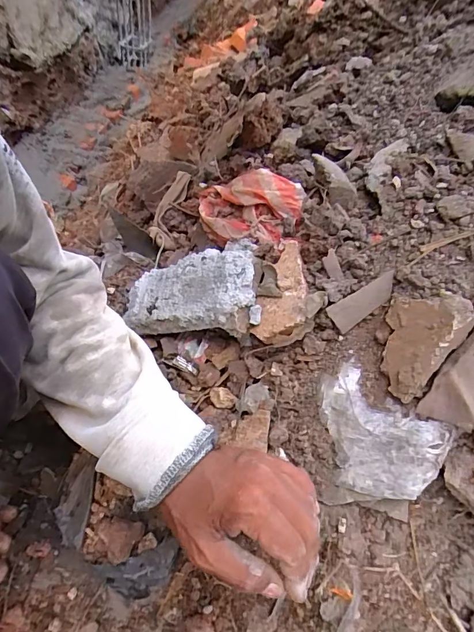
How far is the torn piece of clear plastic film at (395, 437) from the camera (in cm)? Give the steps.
Opposite edges: (350, 359), (349, 502)
Physical size ≈ 12.2 cm
Size in pixels = √((350 - 349)² + (502 - 359)²) = 143 px
Focal length ≈ 400 px
Depth = focal length × physical size / size in pixels = 400 × 12.2 / 143 = 34.1 cm
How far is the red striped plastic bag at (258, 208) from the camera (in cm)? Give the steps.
Opposite edges: (198, 208), (302, 208)
Physical size ≈ 12.0 cm
Size in pixels = 302 - 198 = 104 px
Depth = focal length × physical size / size in pixels = 400 × 12.0 / 104 = 46.2 cm
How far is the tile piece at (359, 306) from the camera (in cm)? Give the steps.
Opposite edges: (327, 315), (393, 274)
Physical size ≈ 6.7 cm
Size in pixels = √((393 - 327)² + (315 - 274)²) = 78 px
Depth = focal length × physical size / size in pixels = 400 × 6.7 / 78 = 34.4 cm
